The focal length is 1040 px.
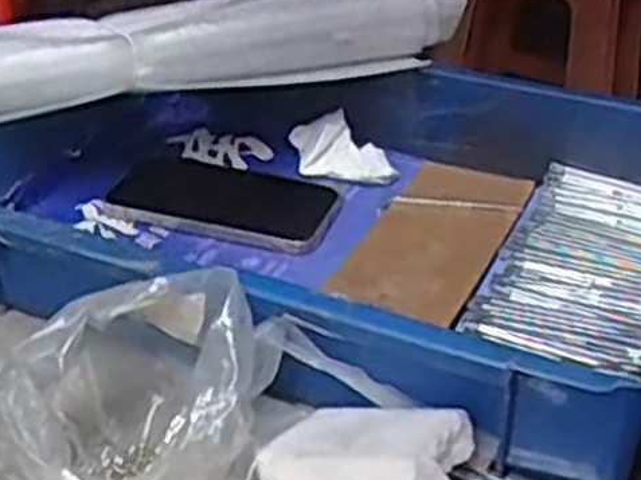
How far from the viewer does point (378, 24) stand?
2.119ft

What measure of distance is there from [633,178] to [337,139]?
0.19 m

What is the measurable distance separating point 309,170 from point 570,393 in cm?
31.3

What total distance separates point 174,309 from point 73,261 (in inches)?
2.71

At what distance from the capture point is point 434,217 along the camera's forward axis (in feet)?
2.13

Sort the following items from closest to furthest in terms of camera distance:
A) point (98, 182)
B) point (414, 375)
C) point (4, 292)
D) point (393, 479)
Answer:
point (393, 479)
point (414, 375)
point (4, 292)
point (98, 182)

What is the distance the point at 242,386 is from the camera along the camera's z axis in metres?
0.46

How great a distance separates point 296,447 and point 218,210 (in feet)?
0.88

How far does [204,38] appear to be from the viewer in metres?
0.62

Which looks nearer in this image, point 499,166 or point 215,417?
point 215,417

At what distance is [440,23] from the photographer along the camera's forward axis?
26.25 inches

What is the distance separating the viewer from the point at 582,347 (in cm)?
54.6

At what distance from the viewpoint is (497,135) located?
2.236 ft

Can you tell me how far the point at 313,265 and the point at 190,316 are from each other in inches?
6.23

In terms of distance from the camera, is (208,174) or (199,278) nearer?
(199,278)

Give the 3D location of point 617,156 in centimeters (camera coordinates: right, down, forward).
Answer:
(18.5, -5.2, 65.0)

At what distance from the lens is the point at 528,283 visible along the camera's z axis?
597 millimetres

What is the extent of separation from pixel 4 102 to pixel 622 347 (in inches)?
14.69

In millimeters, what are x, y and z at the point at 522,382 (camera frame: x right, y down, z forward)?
(85, 60, 439)

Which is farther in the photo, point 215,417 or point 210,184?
point 210,184

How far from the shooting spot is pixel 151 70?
0.62m

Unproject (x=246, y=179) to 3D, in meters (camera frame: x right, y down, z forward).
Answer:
(-0.050, -0.041, 0.696)

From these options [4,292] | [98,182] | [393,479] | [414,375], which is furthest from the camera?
[98,182]
